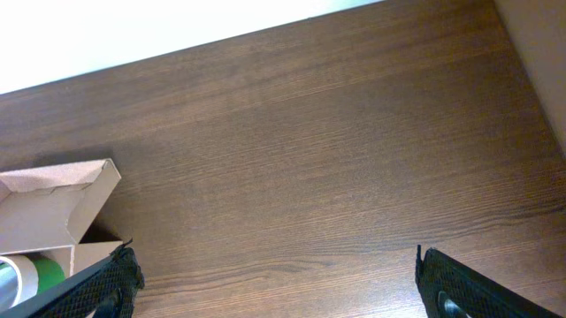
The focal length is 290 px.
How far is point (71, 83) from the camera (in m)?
0.540
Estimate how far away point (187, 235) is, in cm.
45.5
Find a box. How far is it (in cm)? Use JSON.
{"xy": [54, 195], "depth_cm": 45.5}
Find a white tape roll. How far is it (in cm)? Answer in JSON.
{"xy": [19, 261], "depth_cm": 39.2}
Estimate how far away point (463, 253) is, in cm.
41.3
